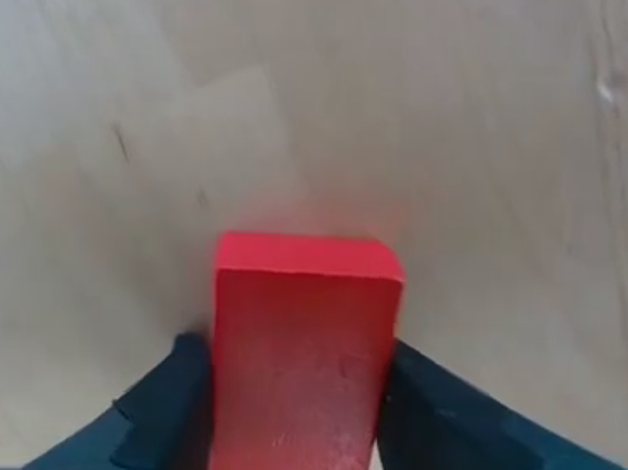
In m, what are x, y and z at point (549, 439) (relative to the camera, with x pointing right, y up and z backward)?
(0.028, -0.024, -0.069)

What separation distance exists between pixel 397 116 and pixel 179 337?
54 millimetres

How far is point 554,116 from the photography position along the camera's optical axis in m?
0.093

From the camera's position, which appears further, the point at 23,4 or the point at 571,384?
the point at 571,384

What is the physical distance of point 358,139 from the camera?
93mm

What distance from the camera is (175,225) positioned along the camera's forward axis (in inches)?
3.76

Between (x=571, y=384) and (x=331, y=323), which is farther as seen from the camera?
(x=571, y=384)

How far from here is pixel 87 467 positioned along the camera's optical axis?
5.5 centimetres

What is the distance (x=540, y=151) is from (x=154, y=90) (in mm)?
62

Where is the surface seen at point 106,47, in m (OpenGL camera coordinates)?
(-0.032, 0.029, -0.084)

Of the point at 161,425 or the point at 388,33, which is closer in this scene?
the point at 161,425

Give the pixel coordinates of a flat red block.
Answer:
(305, 384)

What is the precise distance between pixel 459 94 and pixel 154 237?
5.5 cm

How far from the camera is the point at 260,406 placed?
0.093m

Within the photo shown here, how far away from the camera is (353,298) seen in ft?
0.287

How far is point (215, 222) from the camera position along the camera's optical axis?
0.314 ft

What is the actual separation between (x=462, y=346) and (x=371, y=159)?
1.60 inches

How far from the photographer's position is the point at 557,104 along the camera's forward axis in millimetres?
93
